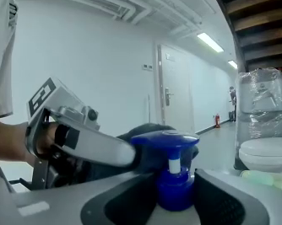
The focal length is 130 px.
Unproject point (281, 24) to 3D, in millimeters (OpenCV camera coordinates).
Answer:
(1639, -1138, 745)

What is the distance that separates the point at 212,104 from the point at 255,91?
102.40 inches

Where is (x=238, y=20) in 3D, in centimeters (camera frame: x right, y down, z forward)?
(117.4, -121.8, 109.4)

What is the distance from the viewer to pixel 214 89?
3.380 meters

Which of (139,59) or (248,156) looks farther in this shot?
(139,59)

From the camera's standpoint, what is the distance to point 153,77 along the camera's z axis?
84.38 inches

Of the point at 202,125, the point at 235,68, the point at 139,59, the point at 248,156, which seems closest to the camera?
the point at 248,156

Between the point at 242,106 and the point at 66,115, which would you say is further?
the point at 242,106

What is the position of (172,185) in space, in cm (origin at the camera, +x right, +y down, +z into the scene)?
(2.2, 5.7, 8.9)

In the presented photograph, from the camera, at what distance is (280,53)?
98.1 cm

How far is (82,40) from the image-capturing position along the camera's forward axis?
60.52 inches

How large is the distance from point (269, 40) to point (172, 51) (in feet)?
5.706

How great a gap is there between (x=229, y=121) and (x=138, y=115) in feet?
12.171

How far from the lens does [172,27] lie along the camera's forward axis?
227.8cm

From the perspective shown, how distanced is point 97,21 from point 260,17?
2.169 metres

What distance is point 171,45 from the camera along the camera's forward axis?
2392mm

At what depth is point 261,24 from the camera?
35.70 inches

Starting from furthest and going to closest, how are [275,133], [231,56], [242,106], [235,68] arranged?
[235,68] → [231,56] → [242,106] → [275,133]

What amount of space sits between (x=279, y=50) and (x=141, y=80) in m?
2.164

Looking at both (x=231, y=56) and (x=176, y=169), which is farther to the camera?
(x=231, y=56)

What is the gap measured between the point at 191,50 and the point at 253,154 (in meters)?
2.895

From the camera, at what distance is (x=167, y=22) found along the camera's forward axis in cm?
215.4

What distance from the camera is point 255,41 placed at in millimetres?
1127
